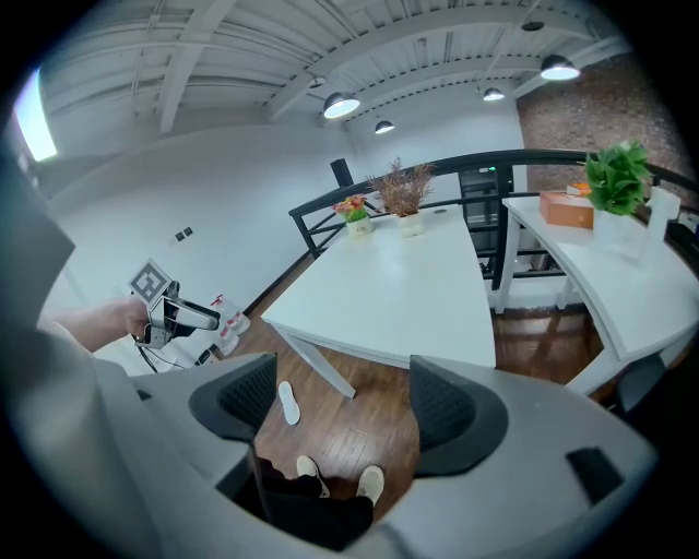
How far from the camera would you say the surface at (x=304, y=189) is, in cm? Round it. It's roughly 316 centimeters from the lens.
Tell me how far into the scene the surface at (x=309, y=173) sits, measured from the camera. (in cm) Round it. Roughly 325 centimeters.
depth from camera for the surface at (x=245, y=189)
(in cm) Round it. 215 centimeters from the camera.
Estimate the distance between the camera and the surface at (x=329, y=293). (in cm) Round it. Around 50 centimeters.
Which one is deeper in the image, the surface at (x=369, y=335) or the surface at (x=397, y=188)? The surface at (x=397, y=188), by depth.
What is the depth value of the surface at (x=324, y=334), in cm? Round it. Somewhere near 36 centimeters.
